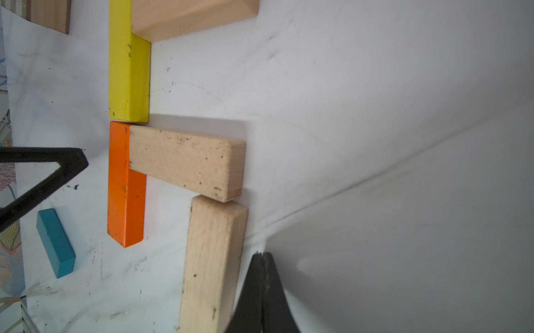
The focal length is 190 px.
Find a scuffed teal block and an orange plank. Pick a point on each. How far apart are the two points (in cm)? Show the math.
Scuffed teal block: at (56, 243), depth ≈ 22.6 cm
Orange plank: at (126, 182), depth ≈ 13.2 cm
Gap in the image plane ≈ 17.3 cm
Depth gap = 22.6 − 13.2 = 9.4 cm
Distance = √(gap in the image plane² + depth gap²) = √(17.3² + 9.4²) = 19.7 cm
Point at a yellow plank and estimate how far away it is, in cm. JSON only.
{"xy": [128, 46], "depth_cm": 12.0}
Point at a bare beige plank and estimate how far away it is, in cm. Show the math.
Pixel: (197, 162)
Edge pixels: (181, 187), (189, 133)
Span in pixels = √((189 − 181)² + (187 − 133)²) = 55 px
True span ≈ 2.8 cm
Depth = focal length × true span ÷ span in pixels = 190 × 2.8 ÷ 55 = 9.7 cm
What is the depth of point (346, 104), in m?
0.075
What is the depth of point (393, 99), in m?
0.068
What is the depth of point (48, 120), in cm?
24.3
